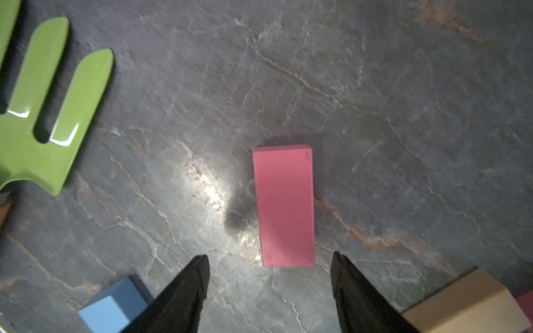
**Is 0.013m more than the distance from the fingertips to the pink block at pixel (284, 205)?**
no

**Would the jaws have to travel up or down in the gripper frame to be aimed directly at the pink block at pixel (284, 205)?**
up

